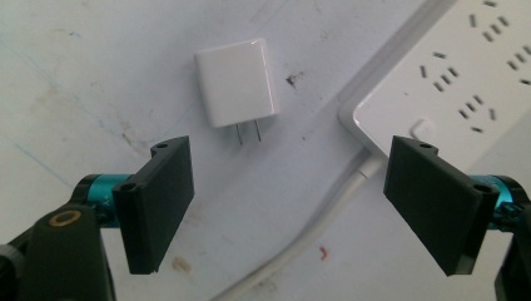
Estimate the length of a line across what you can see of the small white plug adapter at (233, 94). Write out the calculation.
Physical size ≈ 4.2 cm
Edges: (204, 100), (272, 87)
Apparent size = √((272 − 204)² + (100 − 87)²) = 69 px
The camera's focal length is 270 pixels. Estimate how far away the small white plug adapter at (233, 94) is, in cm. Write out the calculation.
Depth = focal length × physical size / apparent size = 270 × 4.2 / 69 = 16.4 cm
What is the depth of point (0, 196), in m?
0.198
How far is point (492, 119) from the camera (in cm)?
17.6
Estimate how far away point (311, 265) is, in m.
0.215
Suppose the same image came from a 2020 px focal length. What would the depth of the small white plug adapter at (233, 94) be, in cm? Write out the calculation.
Depth = focal length × physical size / apparent size = 2020 × 4.2 / 69 = 123.0 cm
